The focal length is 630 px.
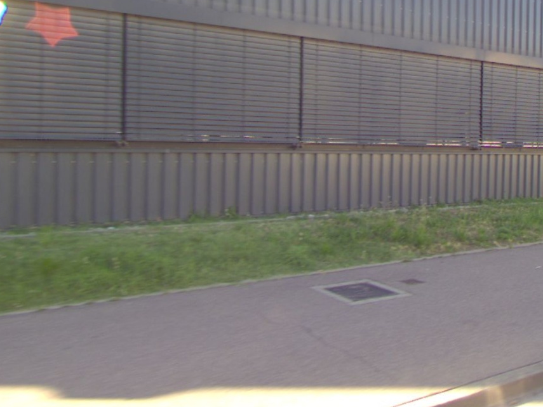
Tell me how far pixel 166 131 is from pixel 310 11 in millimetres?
2768

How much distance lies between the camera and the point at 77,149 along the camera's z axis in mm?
7955

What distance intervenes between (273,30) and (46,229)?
149 inches

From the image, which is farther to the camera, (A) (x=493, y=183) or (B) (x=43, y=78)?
(A) (x=493, y=183)

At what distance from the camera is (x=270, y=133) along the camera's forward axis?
901cm

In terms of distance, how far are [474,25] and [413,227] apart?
14.8 feet

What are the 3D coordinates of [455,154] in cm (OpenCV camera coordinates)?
(325, -81, 1078)

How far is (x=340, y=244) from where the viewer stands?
756 centimetres

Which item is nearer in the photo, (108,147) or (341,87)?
(108,147)

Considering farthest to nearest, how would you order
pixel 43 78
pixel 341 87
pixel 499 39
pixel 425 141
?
pixel 499 39 > pixel 425 141 > pixel 341 87 > pixel 43 78

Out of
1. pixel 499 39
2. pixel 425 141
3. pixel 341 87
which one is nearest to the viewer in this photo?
pixel 341 87

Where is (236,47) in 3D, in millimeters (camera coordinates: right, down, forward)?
(-462, -2049, 8637)

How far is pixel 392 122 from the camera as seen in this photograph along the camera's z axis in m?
9.95

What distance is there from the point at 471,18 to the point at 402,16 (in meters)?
1.57

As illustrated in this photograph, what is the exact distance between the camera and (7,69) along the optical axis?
7495 mm

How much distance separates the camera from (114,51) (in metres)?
7.94

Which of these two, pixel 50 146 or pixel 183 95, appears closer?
pixel 50 146

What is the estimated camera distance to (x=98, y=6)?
25.4 feet

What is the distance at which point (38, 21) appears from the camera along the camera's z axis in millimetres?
7583

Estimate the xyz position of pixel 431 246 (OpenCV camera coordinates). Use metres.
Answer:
(2.03, 0.53, 7.84)

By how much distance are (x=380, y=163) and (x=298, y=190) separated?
1562mm

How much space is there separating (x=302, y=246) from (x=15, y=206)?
10.8ft

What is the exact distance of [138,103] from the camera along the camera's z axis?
816cm
